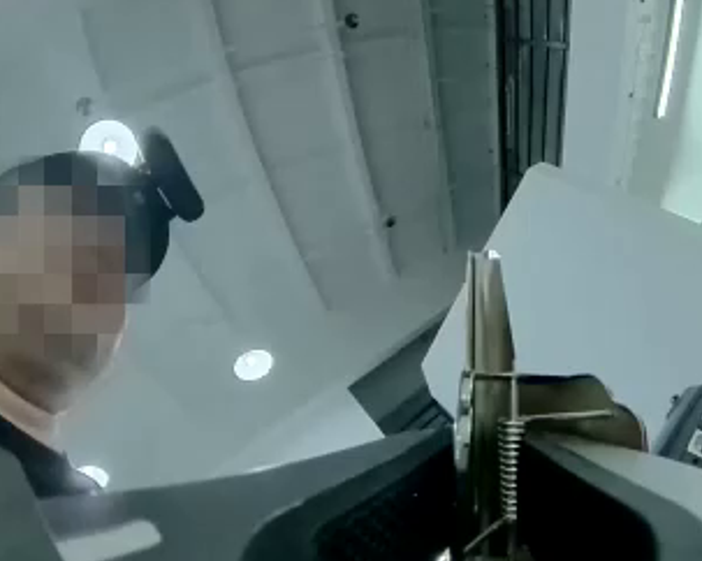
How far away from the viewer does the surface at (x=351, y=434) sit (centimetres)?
Close to 577.1 cm.

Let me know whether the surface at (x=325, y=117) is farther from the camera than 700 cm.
no

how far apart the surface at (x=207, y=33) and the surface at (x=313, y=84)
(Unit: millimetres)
About 1431 mm, straight-line.

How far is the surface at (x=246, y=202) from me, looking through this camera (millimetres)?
Maybe 5052 mm.

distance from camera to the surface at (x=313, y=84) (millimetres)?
That's 4465 mm.

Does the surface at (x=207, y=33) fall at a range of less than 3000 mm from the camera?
no

